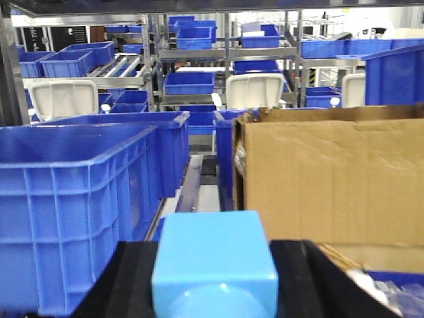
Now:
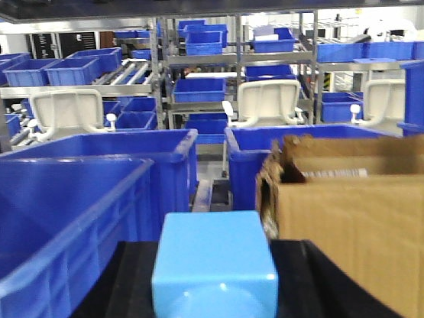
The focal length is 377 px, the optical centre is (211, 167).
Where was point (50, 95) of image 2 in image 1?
[49, 86]
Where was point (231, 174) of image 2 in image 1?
[217, 147]
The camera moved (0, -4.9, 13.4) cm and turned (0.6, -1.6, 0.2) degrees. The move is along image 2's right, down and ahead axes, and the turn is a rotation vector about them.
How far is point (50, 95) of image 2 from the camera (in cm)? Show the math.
Match in image 1: (49, 86)
Lens distortion: small
Corrected for the turn = (49, 86) rotated by (-0.6, 1.6, -0.2) degrees = (61, 92)
Parallax in x = 61 − 50 = 11 px
Pixels from centre = 61 − 211 = -150 px
Depth = (focal length × move right − pixels from centre × move ahead) / parallax = (377 × 0 − (-150) × 13.4) / 11 = (0 − (-2010)) / 11 = 2010 / 11 = 182.7 cm
